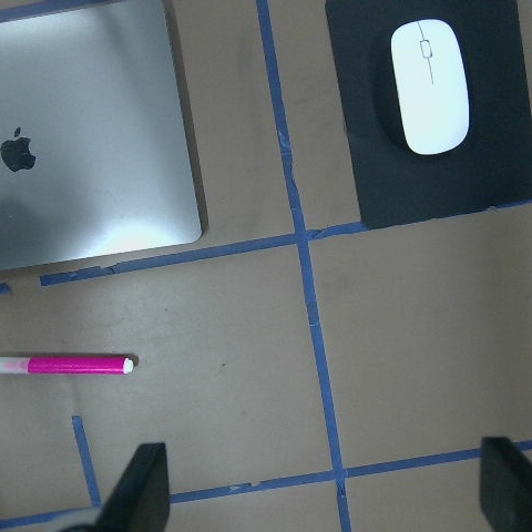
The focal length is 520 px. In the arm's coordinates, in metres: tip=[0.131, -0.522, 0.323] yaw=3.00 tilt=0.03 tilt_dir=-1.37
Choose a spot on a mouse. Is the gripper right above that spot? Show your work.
Mouse: pixel (427, 58)
Where the gripper would land: (301, 302)
Offset right in the image ≈ 0.109 m
Offset up in the image ≈ 0.208 m
Image right, in the arm's axes = (cos(yaw), sin(yaw)) = (cos(3.00), sin(3.00)) = (-0.990, 0.141)
Image up, in the arm's axes = (-sin(yaw), cos(yaw)) = (-0.141, -0.990)
Move = offset right * image right + offset up * image up = 0.109 * (-0.990, 0.141) + 0.208 * (-0.141, -0.990) = (-0.137, -0.191) m
New position = tip + move = (0.131, -0.522) + (-0.137, -0.191) = (-0.006, -0.713) m
Length of the move = sqrt((-0.137)^2 + (-0.191)^2) = 0.235 m
Lined up (within 0.02 m)? 0.235 >= 0.02, so no
